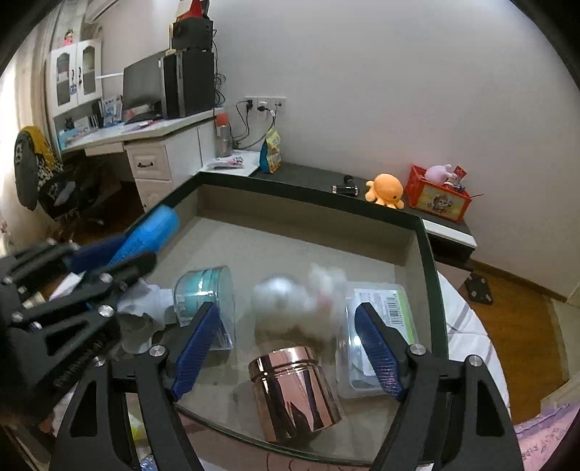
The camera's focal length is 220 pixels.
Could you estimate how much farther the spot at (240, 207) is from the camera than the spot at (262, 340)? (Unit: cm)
~10.1 cm

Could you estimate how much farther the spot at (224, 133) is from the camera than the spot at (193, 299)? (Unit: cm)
~95.3 cm

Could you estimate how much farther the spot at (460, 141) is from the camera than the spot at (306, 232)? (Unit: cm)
~55.0 cm

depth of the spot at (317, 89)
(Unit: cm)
~91.1 cm

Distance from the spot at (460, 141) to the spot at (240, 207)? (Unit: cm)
~122.9 cm

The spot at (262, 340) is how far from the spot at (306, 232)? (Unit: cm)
~13.4 cm

